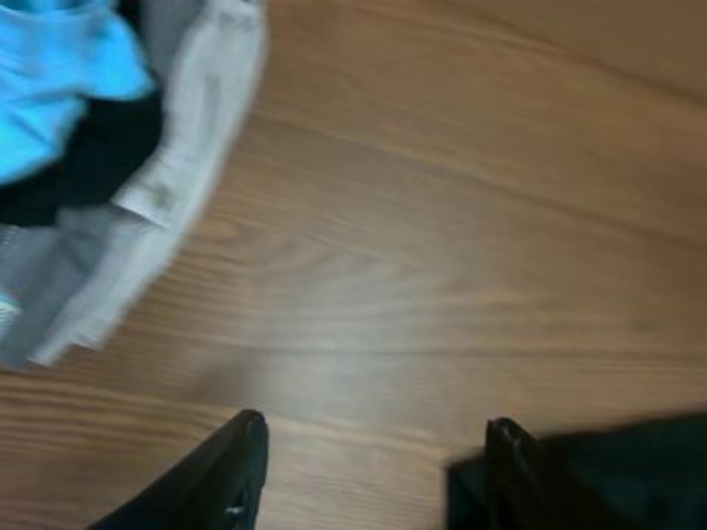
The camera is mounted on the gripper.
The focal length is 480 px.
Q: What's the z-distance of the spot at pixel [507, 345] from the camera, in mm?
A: 379
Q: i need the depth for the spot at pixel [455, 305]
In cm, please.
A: 37.4
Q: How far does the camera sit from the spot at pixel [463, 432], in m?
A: 0.355
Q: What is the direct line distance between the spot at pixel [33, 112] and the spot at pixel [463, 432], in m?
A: 0.323
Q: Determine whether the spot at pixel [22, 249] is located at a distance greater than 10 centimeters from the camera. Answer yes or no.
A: Yes
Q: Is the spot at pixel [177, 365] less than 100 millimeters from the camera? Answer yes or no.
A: No
